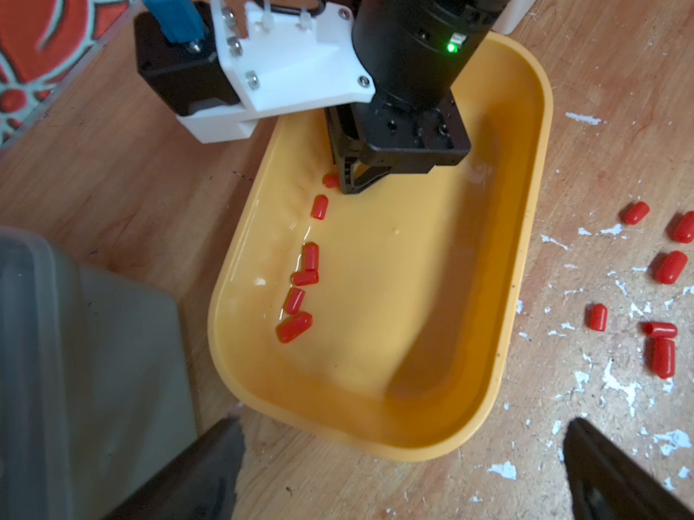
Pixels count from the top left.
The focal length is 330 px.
Comparing the spot at (64, 403) and the spot at (668, 229), the smaller distance from the camera belongs to the spot at (64, 403).
Comparing the spot at (397, 289) and the spot at (84, 21), the smaller distance from the camera belongs to the spot at (397, 289).
Comparing the spot at (270, 42) and the spot at (360, 189), the smaller distance from the camera belongs to the spot at (270, 42).
The distance of the spot at (360, 189) from the spot at (256, 198) is about 7.7 cm.
The estimated depth of the spot at (256, 198) from the camera is 21.3 cm.
